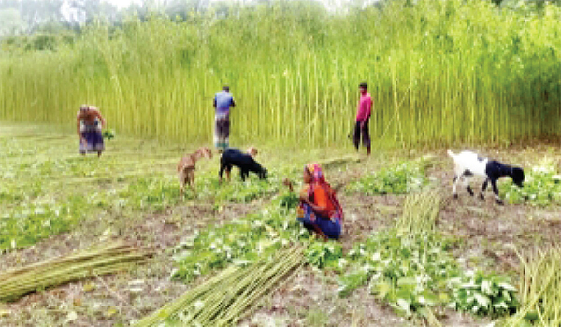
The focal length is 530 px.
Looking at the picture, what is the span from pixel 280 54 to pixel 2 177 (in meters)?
6.69

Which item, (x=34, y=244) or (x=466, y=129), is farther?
(x=466, y=129)

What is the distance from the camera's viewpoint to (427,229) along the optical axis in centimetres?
552

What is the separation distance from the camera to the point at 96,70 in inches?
683

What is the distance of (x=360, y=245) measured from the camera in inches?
203

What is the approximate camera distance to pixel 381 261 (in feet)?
15.3

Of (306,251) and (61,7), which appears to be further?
(61,7)

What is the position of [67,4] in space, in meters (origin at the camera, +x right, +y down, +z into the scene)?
(-20.52, -15.38, 51.22)

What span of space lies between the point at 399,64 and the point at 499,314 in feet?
26.7

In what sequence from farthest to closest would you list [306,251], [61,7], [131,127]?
1. [61,7]
2. [131,127]
3. [306,251]

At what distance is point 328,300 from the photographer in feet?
14.2

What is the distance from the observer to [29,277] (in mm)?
4863

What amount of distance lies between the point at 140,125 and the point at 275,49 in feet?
16.8

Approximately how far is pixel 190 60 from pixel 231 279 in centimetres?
1101

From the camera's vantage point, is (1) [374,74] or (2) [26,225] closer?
(2) [26,225]

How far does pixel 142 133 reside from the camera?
15.5m

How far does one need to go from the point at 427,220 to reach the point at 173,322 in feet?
10.3

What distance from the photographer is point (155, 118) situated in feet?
50.0

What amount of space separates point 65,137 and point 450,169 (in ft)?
38.3

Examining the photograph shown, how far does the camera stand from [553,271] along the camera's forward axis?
4.22 meters

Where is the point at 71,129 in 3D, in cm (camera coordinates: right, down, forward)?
(-721, -118, 1833)

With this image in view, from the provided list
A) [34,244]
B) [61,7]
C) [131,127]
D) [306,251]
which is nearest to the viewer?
[306,251]

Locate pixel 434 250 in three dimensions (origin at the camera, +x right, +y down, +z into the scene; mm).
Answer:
(1419, 806, 4898)
